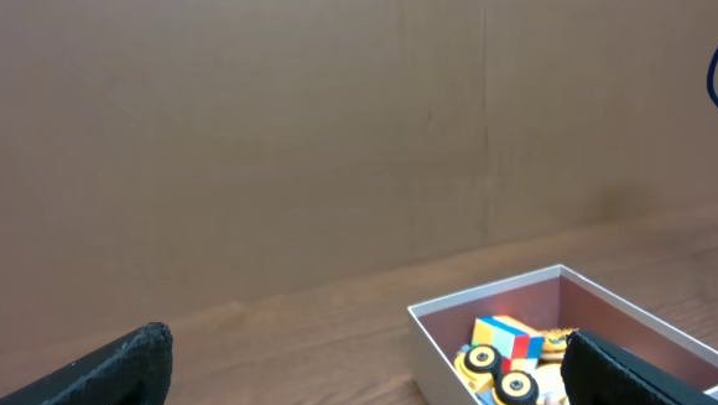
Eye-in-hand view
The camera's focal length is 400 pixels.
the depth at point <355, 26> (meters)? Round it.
Looks like 0.56 metres.
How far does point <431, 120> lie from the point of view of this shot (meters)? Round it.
Looks like 0.63 metres.
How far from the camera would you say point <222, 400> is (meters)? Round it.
The depth is 0.44 metres.
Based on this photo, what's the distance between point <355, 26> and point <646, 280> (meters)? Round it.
About 0.54 metres apart.
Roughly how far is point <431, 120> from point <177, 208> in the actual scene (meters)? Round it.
Close to 0.40 metres.
